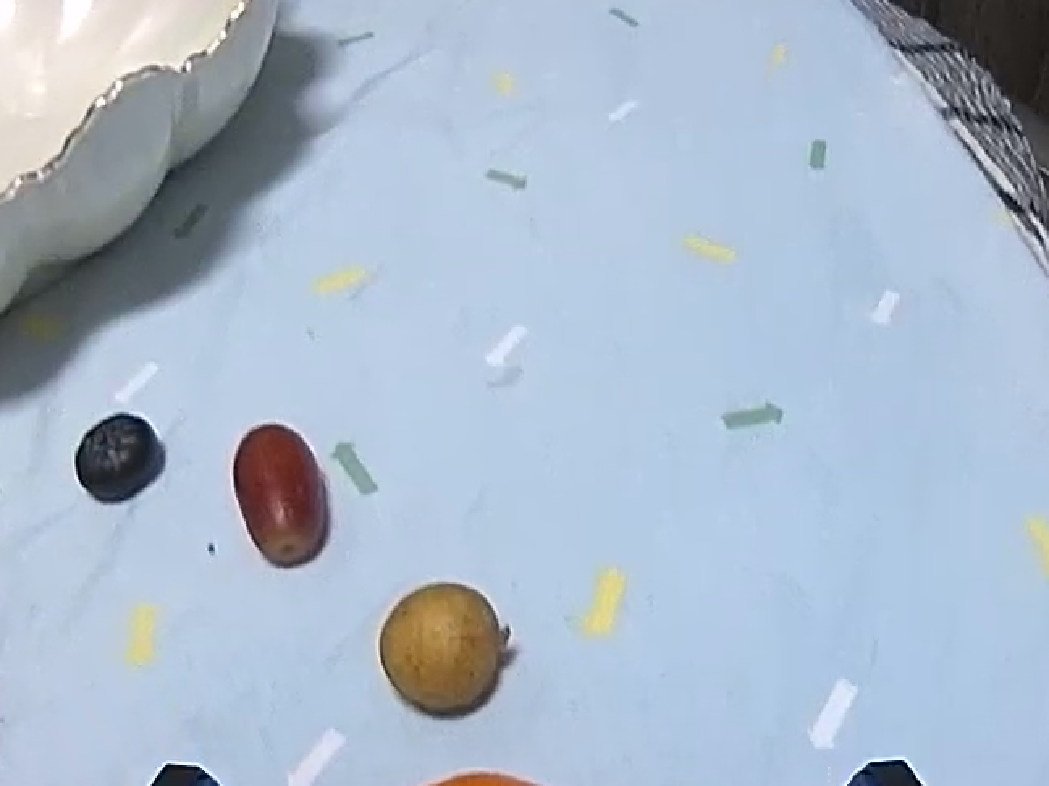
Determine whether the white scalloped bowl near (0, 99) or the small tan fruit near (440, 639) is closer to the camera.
the small tan fruit
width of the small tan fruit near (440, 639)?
22 mm
